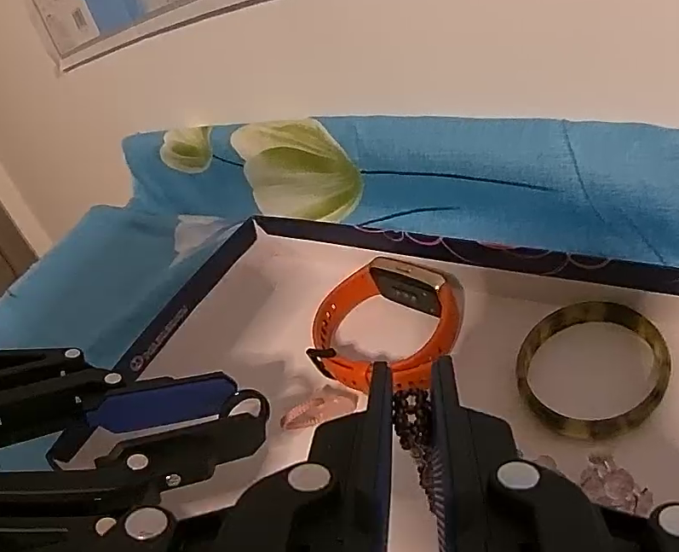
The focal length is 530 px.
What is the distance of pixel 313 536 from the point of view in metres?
0.070

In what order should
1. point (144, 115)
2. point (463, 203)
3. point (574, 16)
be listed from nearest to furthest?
point (574, 16) → point (463, 203) → point (144, 115)

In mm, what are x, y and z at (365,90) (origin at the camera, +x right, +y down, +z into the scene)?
(15, -117, 318)

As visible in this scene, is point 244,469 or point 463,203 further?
point 463,203

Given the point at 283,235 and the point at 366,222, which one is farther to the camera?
the point at 366,222

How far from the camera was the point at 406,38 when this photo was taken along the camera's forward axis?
0.273m

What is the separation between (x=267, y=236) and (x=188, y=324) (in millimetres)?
72

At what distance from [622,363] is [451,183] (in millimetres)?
149

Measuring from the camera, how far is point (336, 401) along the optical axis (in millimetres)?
222

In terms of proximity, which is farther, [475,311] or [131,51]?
[131,51]

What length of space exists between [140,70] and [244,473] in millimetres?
396

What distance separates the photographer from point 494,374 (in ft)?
0.671

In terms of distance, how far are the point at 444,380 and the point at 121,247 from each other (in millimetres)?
378

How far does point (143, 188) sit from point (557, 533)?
0.549 meters

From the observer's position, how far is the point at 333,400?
0.733ft

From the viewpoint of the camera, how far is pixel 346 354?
0.243m

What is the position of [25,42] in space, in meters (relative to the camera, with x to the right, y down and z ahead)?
(-0.446, -0.309, 0.578)

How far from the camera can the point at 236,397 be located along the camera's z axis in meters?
0.202

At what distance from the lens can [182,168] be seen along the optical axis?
46.8 cm

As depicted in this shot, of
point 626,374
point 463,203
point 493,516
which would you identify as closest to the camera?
point 493,516

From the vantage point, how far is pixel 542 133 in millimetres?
250

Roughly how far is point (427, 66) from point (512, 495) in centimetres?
26.0

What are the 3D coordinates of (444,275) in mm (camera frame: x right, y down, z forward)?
(48, 0, 239)
